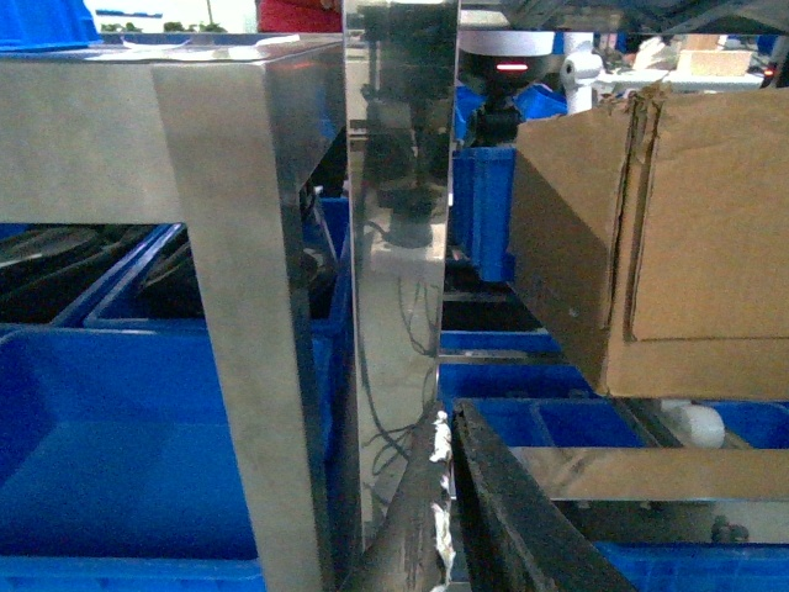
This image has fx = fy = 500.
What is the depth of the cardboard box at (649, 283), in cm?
32.6
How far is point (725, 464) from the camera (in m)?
0.291
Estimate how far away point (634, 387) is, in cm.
34.3
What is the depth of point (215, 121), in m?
0.176
